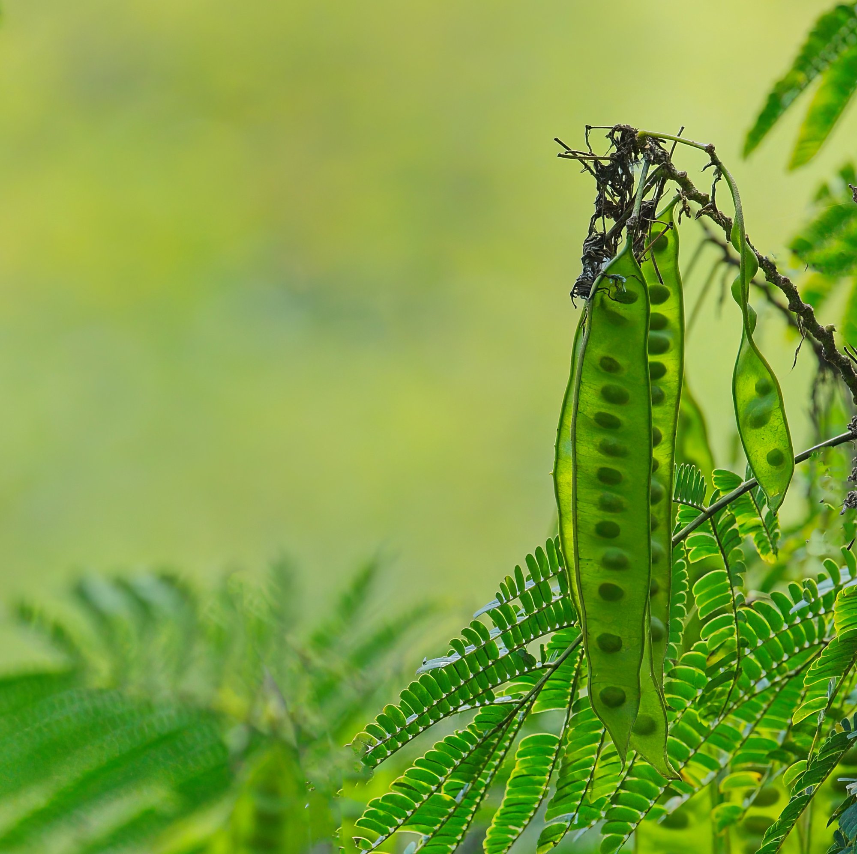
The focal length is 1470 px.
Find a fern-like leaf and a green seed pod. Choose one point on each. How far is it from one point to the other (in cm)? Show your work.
Fern-like leaf: at (477, 658), depth ≈ 43.5 cm
Green seed pod: at (660, 474), depth ≈ 40.5 cm
Offset across the image ≈ 7.4 cm
Depth offset = 43.5 - 40.5 = 3.0 cm
Distance = sqrt(offset across the image^2 + depth offset^2) = sqrt(7.4^2 + 3.0^2) = 8.0 cm
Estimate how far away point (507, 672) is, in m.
0.437
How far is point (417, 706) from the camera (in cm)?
43.0
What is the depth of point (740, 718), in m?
0.473
